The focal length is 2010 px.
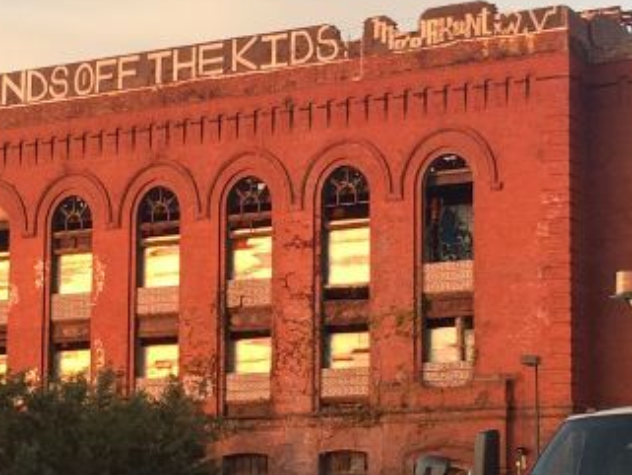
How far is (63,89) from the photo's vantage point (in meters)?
65.4

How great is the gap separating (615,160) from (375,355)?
29.1 ft

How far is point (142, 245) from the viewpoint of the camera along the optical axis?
6327cm

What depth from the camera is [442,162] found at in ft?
191

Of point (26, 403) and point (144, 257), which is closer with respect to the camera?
point (26, 403)

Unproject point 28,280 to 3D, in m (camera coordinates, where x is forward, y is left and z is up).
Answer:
(65.01, 9.33, -1.41)

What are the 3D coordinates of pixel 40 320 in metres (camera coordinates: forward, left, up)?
(64.54, 8.88, -2.66)

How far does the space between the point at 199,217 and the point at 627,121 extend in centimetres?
1358

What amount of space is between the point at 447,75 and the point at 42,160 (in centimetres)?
1480

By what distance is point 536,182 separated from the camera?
56234 mm

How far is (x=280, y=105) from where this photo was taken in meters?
60.6

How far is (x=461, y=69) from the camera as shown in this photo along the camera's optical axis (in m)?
57.7

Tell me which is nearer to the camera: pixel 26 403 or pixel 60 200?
pixel 26 403

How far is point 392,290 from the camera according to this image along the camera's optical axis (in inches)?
2294

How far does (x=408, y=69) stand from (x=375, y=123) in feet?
6.05

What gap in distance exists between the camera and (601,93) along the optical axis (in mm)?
57423

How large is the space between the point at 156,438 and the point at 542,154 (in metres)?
13.3

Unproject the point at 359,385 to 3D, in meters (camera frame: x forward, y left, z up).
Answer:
(58.84, -1.26, -4.31)

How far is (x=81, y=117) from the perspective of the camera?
211ft

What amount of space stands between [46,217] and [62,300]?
2787 millimetres
